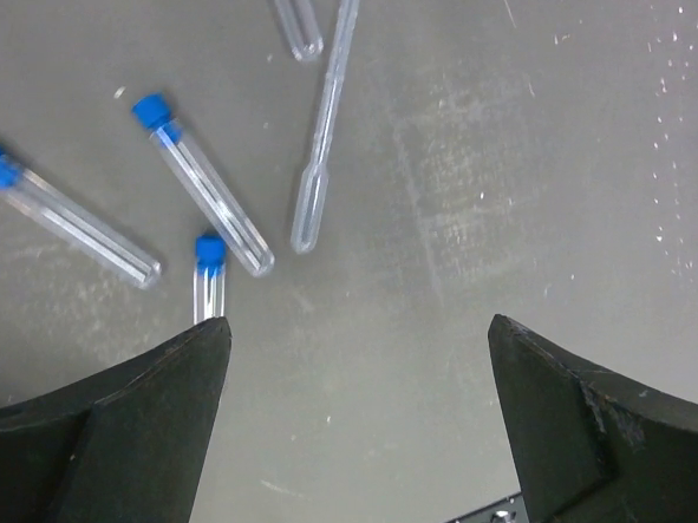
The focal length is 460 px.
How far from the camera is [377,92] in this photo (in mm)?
207

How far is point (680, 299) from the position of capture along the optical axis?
0.267 meters

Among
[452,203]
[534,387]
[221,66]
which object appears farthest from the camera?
[452,203]

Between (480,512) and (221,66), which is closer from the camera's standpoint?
(221,66)

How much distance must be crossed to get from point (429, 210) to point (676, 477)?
175 millimetres

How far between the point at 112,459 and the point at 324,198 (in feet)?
0.501

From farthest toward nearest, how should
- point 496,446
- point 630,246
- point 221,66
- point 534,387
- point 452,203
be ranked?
point 496,446, point 630,246, point 452,203, point 221,66, point 534,387

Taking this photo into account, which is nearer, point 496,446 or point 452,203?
point 452,203

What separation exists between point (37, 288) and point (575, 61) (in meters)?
0.269

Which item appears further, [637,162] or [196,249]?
[637,162]

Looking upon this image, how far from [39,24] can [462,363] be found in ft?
0.805

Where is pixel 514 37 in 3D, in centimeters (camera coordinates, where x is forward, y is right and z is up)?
(21.1, 7.6, 10.3)

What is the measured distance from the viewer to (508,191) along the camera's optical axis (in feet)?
0.757

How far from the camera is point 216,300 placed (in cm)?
21.8

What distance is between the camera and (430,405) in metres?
0.256

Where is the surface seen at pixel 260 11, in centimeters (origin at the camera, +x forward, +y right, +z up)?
(19.1, -3.6, 10.3)

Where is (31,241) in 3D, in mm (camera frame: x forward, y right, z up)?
(198, -137, 9)

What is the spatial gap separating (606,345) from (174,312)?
0.240 metres

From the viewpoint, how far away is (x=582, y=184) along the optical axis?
237 millimetres

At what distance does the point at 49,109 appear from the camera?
187mm

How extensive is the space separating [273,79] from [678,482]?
0.628 ft

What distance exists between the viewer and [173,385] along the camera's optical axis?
0.345 ft

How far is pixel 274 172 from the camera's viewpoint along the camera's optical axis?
0.209m
